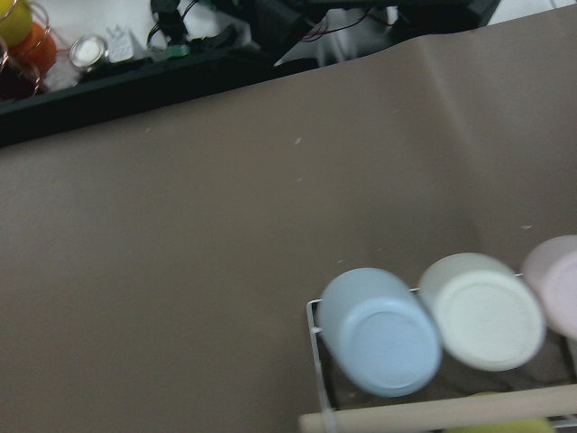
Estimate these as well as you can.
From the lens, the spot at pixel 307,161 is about 440 mm away.
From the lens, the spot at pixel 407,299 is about 242 mm away.
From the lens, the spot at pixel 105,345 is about 413 mm away.
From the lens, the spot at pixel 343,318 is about 241 mm away.
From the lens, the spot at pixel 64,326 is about 422 mm away.
